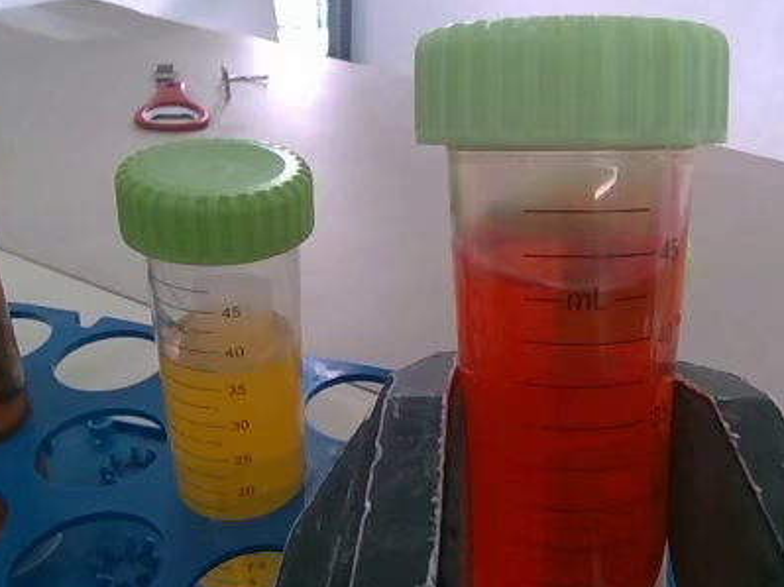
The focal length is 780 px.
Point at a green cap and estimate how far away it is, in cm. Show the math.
Pixel: (205, 201)
Edges: (116, 202), (311, 202)
Apparent size = 311 - 116 = 195 px
Physical size: about 3.2 cm
Depth = focal length * physical size / apparent size = 780 * 3.2 / 195 = 12.8 cm
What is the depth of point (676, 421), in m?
0.089
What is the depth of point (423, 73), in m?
0.078
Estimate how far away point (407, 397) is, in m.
0.081
